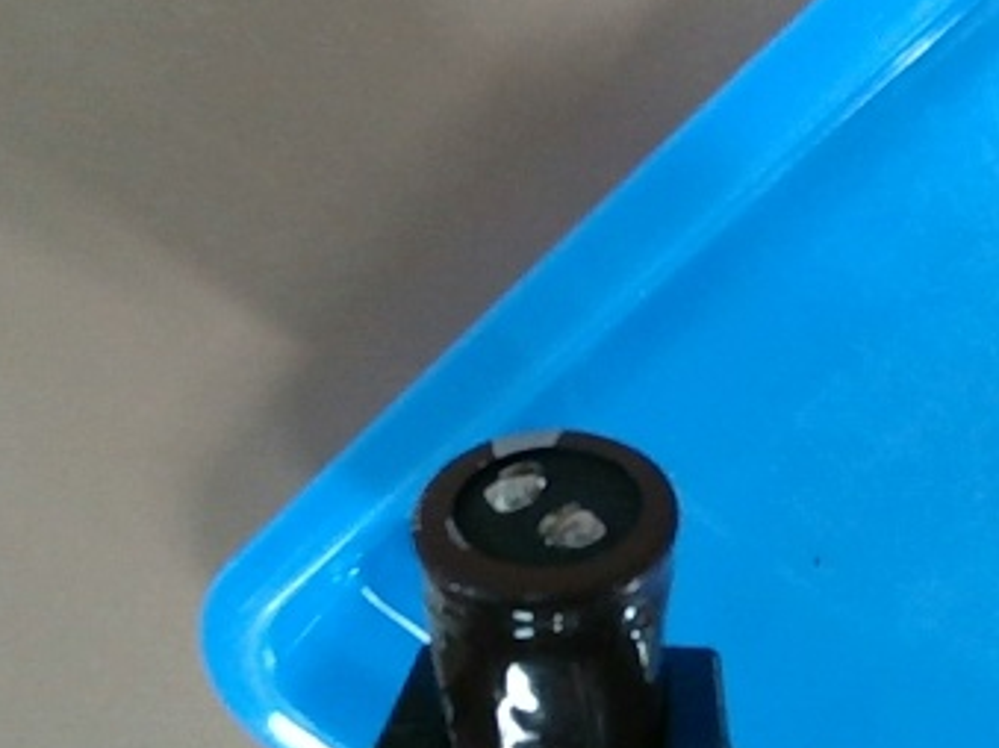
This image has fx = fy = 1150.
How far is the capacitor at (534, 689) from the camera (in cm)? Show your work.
Physical size ~ 2.5 cm
Endpoints: (440, 689), (661, 689)
Apparent size = 661 - 440 = 221 px
Depth = focal length * physical size / apparent size = 1150 * 2.5 / 221 = 13.0 cm
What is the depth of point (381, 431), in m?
0.20
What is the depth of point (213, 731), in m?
0.28
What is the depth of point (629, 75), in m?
0.20
